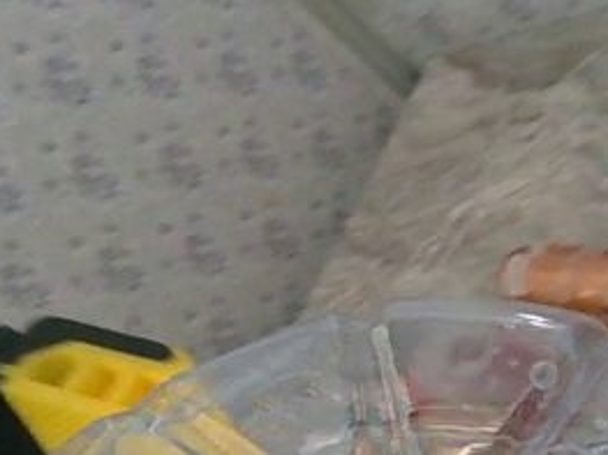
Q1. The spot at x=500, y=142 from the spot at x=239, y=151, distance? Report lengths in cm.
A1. Around 26.9 cm

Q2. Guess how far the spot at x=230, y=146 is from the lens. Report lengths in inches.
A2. Around 36.0 in

